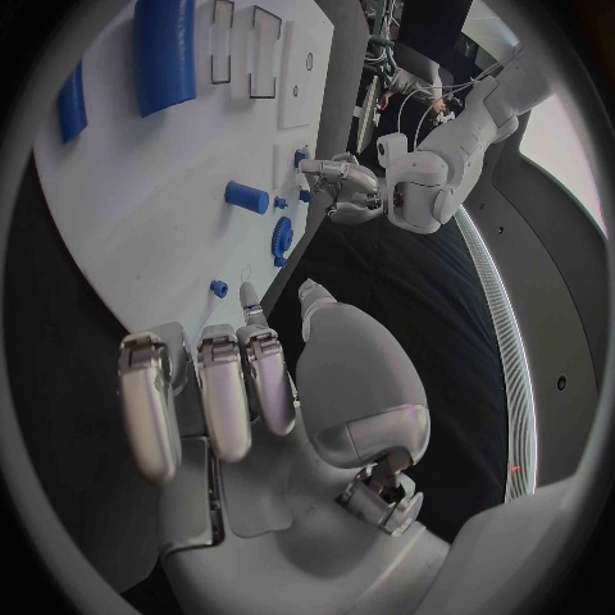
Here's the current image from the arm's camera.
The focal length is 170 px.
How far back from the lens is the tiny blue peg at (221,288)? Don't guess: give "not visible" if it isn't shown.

15.2 centimetres or so.

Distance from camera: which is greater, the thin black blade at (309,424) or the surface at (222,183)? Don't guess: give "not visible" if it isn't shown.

not visible

